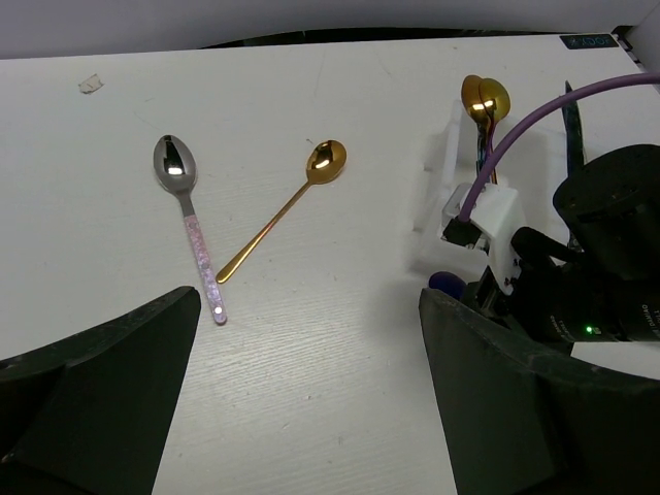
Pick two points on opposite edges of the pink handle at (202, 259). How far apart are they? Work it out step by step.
Actual span ≈ 11.7 cm
Edge pixels: (189, 215), (222, 324)
Span in pixels = √((222 − 189)² + (324 − 215)²) = 114 px
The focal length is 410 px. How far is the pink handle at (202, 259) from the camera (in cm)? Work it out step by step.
Distance from the camera = focal length × actual span ÷ span in pixels = 410 × 11.7 ÷ 114 = 42.1 cm
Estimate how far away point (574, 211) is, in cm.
22.1
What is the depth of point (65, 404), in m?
0.075
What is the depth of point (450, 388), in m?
0.115
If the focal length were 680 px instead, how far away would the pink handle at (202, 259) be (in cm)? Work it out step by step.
Distance from the camera = focal length × actual span ÷ span in pixels = 680 × 11.7 ÷ 114 = 69.8 cm
